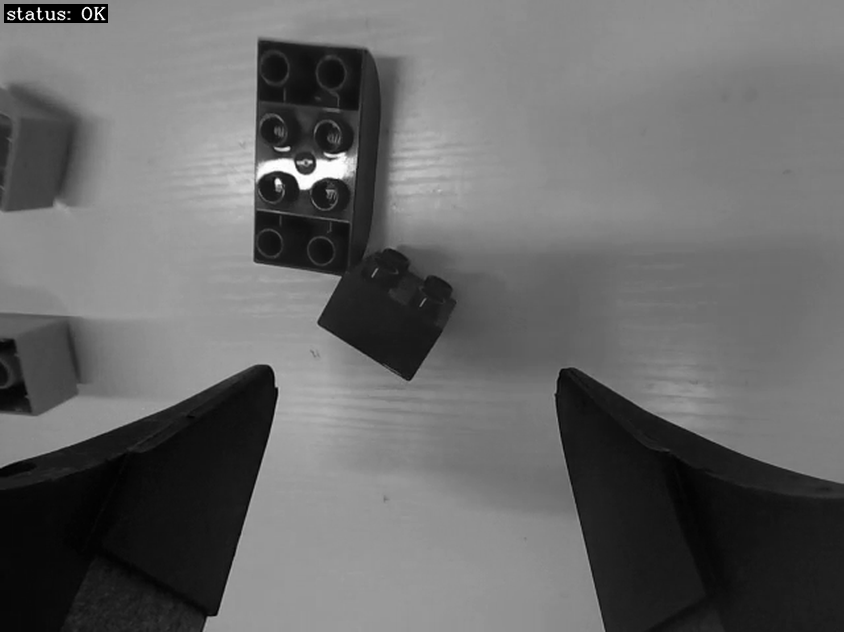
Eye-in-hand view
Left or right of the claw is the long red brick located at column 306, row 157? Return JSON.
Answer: {"answer": "left"}
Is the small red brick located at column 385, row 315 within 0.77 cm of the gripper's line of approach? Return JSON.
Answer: {"answer": false}
